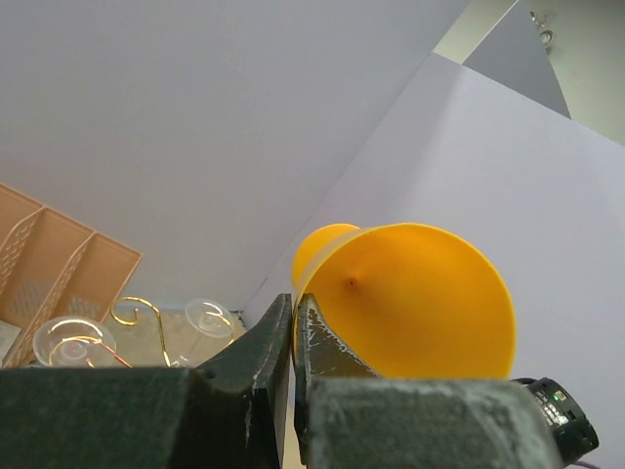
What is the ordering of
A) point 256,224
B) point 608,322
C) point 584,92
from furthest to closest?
point 584,92
point 256,224
point 608,322

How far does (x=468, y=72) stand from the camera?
90.0cm

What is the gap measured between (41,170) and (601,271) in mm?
1010

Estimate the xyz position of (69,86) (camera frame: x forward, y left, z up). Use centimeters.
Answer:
(59.5, 39.2, 24.0)

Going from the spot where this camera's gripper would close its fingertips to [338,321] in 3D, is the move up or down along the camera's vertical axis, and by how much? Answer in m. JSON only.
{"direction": "down", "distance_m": 0.020}

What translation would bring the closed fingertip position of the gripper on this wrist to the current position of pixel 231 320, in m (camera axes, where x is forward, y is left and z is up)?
(0.369, 0.108, -0.088)

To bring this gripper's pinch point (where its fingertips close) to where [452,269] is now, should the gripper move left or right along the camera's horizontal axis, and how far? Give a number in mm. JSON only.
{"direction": "right", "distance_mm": 65}

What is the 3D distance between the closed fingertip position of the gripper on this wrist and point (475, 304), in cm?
7.2

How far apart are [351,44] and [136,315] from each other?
795mm

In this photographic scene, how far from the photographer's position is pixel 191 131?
29.65 inches

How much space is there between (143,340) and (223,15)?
2.262 ft

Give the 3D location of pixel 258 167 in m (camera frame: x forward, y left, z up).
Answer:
(0.900, 0.140, 0.166)

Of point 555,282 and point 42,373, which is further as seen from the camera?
point 555,282

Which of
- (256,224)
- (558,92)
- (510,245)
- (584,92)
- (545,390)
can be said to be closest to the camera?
(545,390)

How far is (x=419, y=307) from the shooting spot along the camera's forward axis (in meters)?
0.183

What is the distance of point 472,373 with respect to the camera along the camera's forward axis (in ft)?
0.482

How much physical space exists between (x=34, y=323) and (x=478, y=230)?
831mm

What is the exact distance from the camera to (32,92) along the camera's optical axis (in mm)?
572

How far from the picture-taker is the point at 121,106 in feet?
2.146

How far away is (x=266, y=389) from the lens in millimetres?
64

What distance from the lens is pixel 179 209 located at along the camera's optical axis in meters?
0.849

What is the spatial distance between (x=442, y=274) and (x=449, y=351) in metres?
0.033

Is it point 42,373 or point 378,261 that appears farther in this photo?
point 378,261

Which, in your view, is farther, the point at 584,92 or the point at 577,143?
the point at 584,92

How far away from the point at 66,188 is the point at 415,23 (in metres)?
0.834

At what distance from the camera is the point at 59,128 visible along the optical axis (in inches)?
24.41

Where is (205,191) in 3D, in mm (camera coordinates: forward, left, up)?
(859, 253, 106)
